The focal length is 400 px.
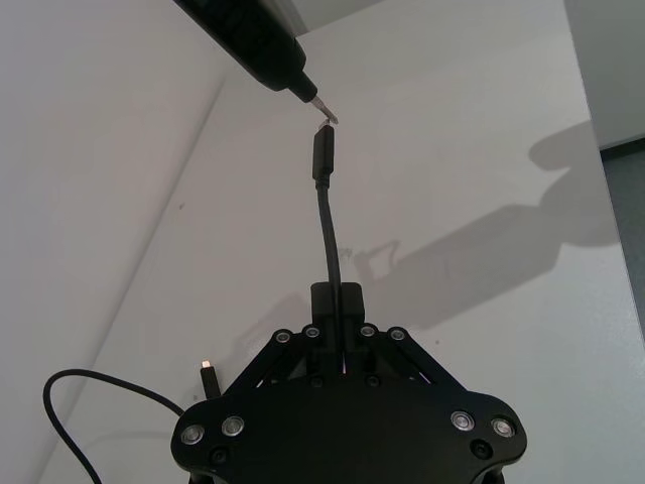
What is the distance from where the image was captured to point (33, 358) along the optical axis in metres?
0.41

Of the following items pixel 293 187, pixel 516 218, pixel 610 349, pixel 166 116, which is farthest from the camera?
pixel 166 116

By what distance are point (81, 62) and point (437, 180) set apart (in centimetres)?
47.8

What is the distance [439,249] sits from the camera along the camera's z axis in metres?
0.33

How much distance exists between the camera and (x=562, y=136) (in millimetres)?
363

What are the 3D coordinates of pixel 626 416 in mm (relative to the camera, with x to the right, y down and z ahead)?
(162, 97, 211)

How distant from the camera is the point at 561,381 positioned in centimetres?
23.2

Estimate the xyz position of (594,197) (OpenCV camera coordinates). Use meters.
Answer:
(0.212, -0.030, 0.308)

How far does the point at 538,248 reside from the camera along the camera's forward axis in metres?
0.30

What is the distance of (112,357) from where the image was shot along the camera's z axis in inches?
15.63

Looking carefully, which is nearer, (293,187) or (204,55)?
(293,187)

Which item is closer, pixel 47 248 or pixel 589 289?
pixel 589 289

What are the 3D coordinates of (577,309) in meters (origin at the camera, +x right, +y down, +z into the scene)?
(0.165, 0.048, 0.256)

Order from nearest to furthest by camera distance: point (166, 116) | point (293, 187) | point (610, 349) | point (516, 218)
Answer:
point (610, 349)
point (516, 218)
point (293, 187)
point (166, 116)

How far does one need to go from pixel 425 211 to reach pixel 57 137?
44.4cm

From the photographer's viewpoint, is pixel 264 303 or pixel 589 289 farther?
pixel 264 303

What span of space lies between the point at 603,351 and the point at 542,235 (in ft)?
0.32

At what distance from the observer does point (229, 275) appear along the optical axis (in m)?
0.40

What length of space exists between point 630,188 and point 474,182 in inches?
40.39

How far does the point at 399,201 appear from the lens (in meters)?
0.38

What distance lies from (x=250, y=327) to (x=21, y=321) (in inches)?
10.78

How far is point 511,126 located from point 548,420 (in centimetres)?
28.4

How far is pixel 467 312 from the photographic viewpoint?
281mm
